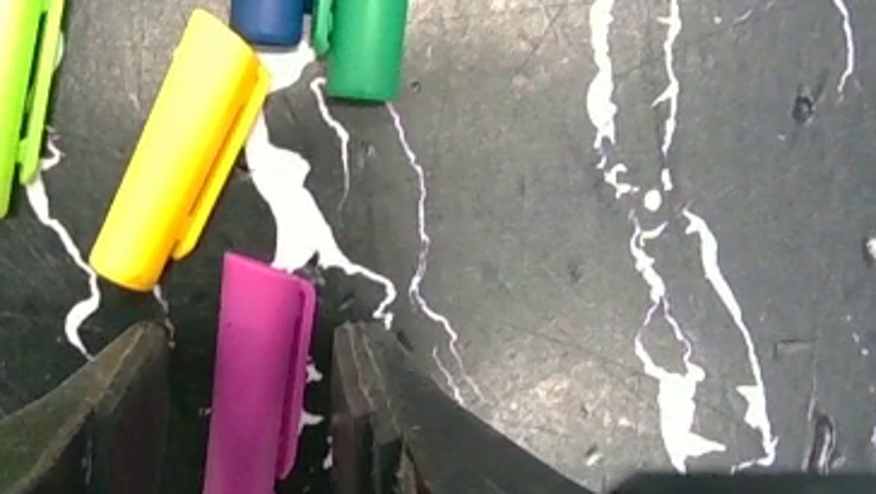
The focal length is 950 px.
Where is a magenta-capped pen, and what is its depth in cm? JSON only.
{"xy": [268, 304], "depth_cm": 14.4}
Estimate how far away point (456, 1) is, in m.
0.15
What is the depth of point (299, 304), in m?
0.15
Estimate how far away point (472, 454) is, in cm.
9.0
